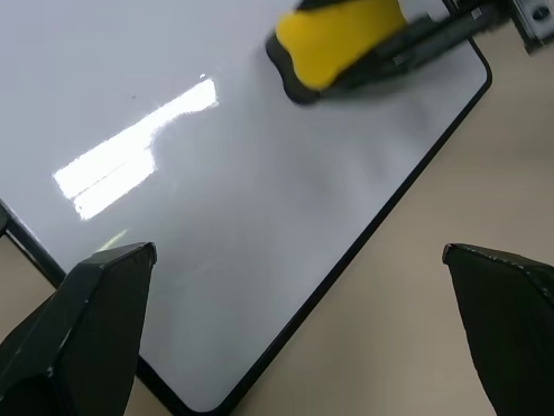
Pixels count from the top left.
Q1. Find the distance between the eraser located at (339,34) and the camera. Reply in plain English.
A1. Somewhere near 17.9 cm.

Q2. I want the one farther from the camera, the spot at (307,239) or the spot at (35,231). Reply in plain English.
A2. The spot at (307,239) is further.

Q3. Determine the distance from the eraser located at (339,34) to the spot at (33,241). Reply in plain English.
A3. Around 13.6 cm.

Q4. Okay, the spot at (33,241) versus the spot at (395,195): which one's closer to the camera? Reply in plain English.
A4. Pretty sure it's the spot at (33,241).

